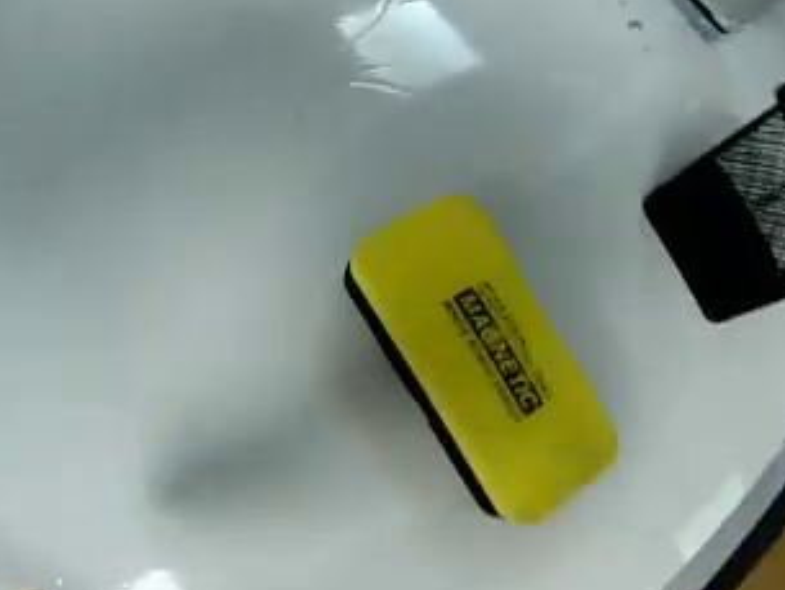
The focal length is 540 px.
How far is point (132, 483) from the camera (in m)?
0.17
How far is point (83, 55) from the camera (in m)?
0.20
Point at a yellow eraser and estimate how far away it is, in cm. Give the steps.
Pixel: (438, 284)
Opposite edges: (399, 221), (566, 496)
Span in pixels = √((566 − 399)² + (496 − 221)²) = 322 px
True span ≈ 10.7 cm
Depth = focal length × true span / span in pixels = 540 × 10.7 / 322 = 17.9 cm
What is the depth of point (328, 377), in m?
0.19
